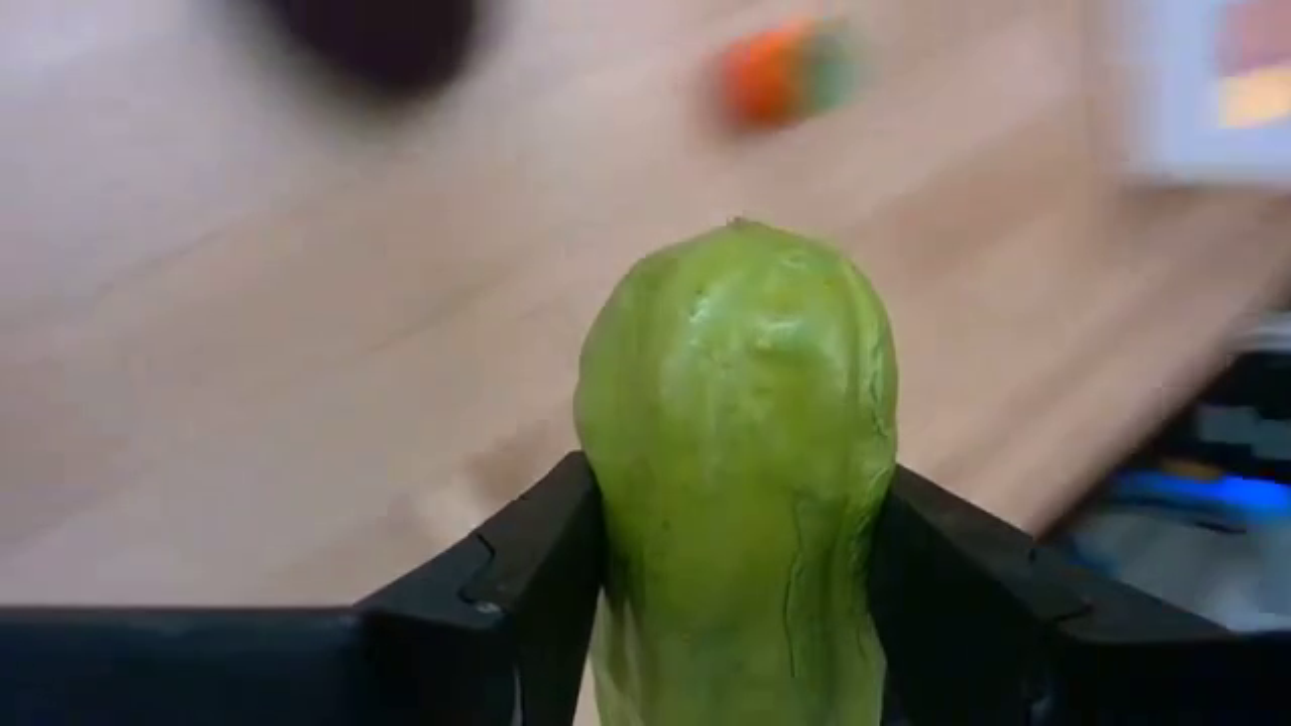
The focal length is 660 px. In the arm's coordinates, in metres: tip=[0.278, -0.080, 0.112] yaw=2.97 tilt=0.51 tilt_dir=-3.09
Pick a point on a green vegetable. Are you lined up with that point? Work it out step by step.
Green vegetable: pixel (737, 464)
Where the gripper would land: (711, 484)
Offset right in the picture ≈ -0.009 m, ignoring height (the point only appears right of the landing spot because of the viewpoint)
Offset up in the picture ≈ 0.013 m
Picture right, in the arm's axes = (cos(yaw), sin(yaw)) = (cos(2.97), sin(2.97)) = (-0.985, 0.171)
Picture up, in the arm's axes = (-sin(yaw), cos(yaw)) = (-0.171, -0.985)
Move = offset right × picture right + offset up × picture up = -0.009 × (-0.985, 0.171) + 0.013 × (-0.171, -0.985) = (0.007, -0.014) m
Goal = tip + move = (0.278, -0.080) + (0.007, -0.014) = (0.285, -0.094) m
Distance to move = √(0.007² + (-0.014)²) = 0.016 m
Lined up (within 0.02 m)? 0.016 < 0.02, so yes
